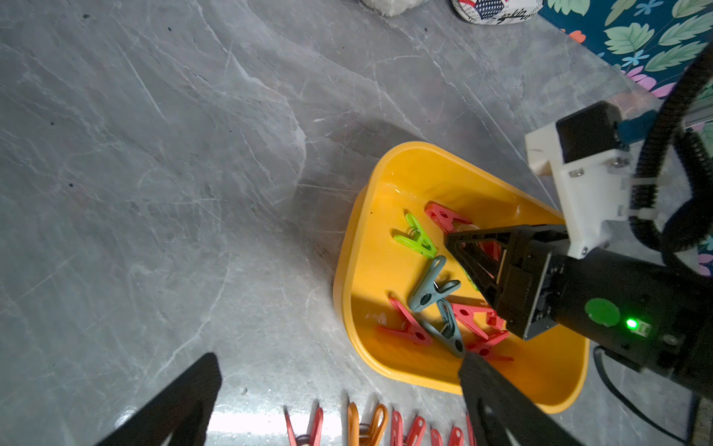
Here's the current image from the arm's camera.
Not the pixel distance, the real one: how far is the spot at (577,357) from the spot at (74,78)?
Answer:
17.9 inches.
Tell me the distance from the viewpoint to the spot at (577,357).
Answer:
8.6 inches.
Could you estimate how far the spot at (535,135) is from the camera?
Answer:
6.9 inches.
